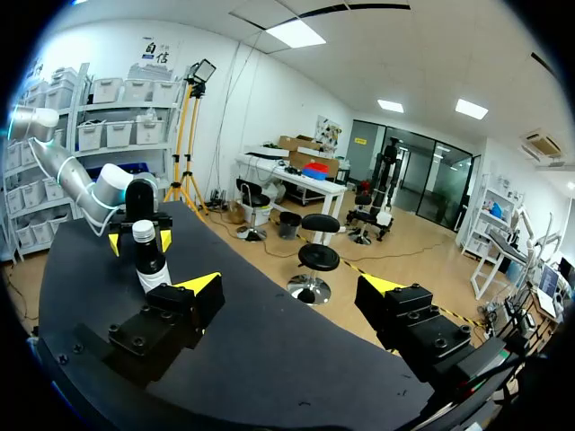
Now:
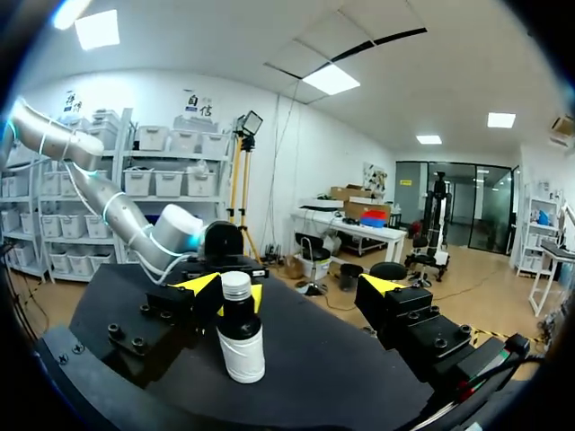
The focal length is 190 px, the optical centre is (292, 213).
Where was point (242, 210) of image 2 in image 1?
[187, 156]
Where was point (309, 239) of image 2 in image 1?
[248, 185]
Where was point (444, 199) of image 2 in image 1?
[393, 164]
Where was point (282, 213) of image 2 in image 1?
[228, 158]
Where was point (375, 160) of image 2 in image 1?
[332, 115]
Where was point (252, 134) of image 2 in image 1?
[204, 81]
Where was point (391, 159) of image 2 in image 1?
[348, 116]
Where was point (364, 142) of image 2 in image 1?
[322, 96]
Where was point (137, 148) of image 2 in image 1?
[90, 102]
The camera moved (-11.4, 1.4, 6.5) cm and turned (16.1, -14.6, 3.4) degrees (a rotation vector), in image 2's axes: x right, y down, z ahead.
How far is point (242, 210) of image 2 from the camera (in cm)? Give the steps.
Same point in image 1: (187, 156)
Lens distortion: too large to triangulate
Estimated depth ≈ 208.5 cm
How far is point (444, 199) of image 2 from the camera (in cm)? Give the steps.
Same point in image 1: (393, 164)
Lens distortion: too large to triangulate
Estimated depth ≈ 206.7 cm
